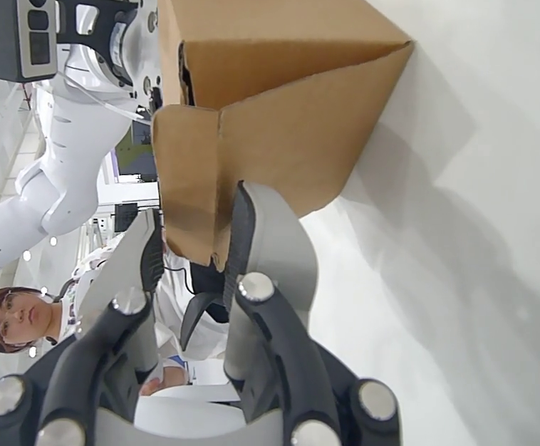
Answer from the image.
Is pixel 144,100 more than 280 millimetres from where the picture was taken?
Nope.
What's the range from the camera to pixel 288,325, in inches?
Roughly 3.2 inches.
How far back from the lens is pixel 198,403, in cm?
Roughly 49.1 centimetres.
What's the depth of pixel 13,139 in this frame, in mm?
Roughly 5259 millimetres.
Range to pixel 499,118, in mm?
Roughly 95 millimetres.
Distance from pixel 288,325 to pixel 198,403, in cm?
Roughly 48.5 centimetres.
